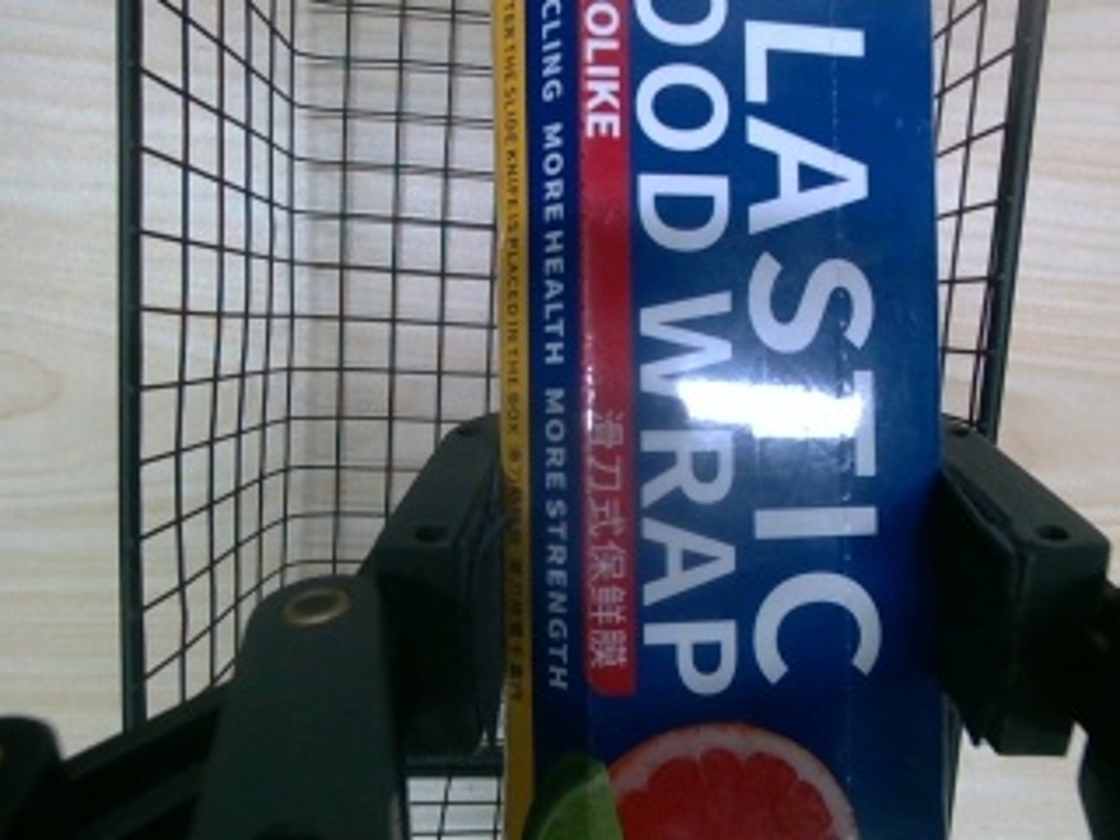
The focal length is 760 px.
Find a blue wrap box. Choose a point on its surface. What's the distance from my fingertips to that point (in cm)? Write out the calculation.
Where the fingertips would meet: at (695, 470), depth ~ 11.4 cm
Blue wrap box: at (747, 400), depth ~ 8.1 cm
Forward = object depth - fingertip depth = 8.1 - 11.4 = -3.3 cm
Right of the fingertips ~ 0.3 cm
Down from the fingertips ~ -1.0 cm
Total distance = sqrt(forward**2 + right**2 + down**2) = sqrt((-3.3)**2 + 0.3**2 + (-1.0)**2) = 3.5 cm
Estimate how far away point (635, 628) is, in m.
0.078
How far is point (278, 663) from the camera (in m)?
0.060
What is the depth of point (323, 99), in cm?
19.1
